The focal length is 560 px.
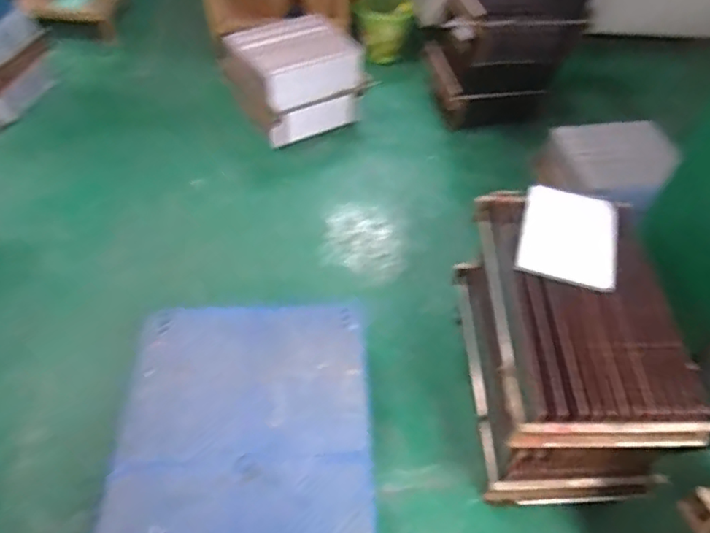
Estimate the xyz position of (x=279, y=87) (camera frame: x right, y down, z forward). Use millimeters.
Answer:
(-306, -737, 2354)

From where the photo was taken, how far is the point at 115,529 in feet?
4.05

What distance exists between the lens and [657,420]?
3.503ft

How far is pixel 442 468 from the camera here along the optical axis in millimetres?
1510

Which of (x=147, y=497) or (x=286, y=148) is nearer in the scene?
(x=147, y=497)

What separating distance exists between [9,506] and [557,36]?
2484 millimetres

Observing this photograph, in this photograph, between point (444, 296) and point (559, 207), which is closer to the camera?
point (559, 207)

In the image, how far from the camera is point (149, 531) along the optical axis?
1227mm

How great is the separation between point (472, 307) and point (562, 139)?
753 mm

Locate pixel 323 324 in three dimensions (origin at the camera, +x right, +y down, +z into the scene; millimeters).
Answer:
(-83, 160, 1567)

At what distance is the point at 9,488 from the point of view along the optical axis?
148.3 cm

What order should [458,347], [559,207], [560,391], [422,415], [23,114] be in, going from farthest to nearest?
[23,114]
[458,347]
[422,415]
[559,207]
[560,391]

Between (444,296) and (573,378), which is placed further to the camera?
(444,296)

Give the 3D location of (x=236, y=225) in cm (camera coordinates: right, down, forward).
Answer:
(-42.2, -15.0, 208.9)

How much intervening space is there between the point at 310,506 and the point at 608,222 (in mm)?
1008

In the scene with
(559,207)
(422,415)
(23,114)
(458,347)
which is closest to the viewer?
(559,207)

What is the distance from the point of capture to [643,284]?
128.4 cm

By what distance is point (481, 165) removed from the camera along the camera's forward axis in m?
2.54

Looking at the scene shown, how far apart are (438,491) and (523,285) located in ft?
1.97

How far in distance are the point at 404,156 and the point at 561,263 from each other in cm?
139.7

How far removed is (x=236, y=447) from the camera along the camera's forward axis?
1354mm

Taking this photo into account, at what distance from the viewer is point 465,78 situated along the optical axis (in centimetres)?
237.9

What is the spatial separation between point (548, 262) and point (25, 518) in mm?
1401
